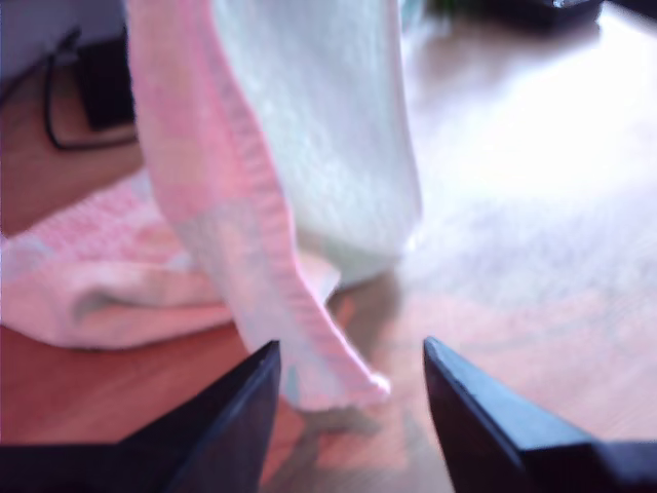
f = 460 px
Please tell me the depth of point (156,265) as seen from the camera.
Approximately 30.2 cm.
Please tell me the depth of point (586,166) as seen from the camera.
Approximately 38.8 cm.
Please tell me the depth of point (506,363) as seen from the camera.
Approximately 26.6 cm.
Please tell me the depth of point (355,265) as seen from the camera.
Approximately 27.1 cm.
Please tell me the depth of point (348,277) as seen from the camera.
Approximately 28.2 cm.
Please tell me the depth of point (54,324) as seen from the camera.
Approximately 26.0 cm.
